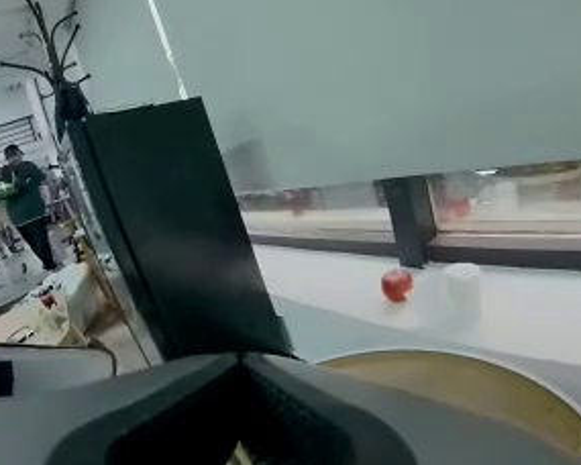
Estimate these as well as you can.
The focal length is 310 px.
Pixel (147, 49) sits 133 cm from the camera.
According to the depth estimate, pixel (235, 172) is 125 cm from the camera.
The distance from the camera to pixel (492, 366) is 45 cm.
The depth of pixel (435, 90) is 60 cm.
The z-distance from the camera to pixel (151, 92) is 148 cm.
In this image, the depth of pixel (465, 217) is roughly 91 cm.
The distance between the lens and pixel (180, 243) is 81 cm.
